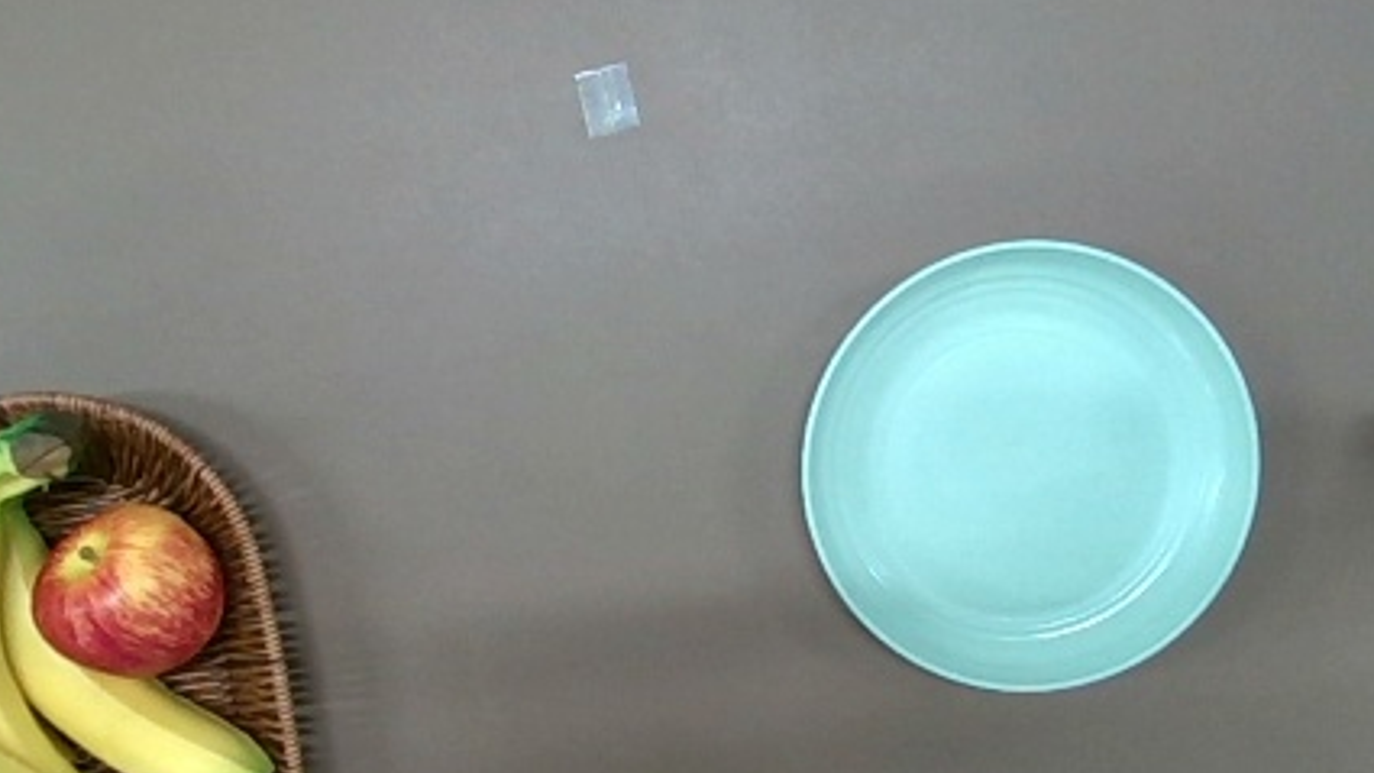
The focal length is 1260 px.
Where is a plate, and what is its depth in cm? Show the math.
Position in the image: (1029, 435)
Opposite edges: (803, 465), (1259, 465)
Apparent size = 1259 − 803 = 456 px
True size ≈ 19.6 cm
Depth = focal length × true size ÷ apparent size = 1260 × 19.6 ÷ 456 = 54.2 cm
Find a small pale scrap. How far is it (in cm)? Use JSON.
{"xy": [606, 88], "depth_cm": 56.8}
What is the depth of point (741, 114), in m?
0.565
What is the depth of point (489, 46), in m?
0.570
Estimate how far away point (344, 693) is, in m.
0.595
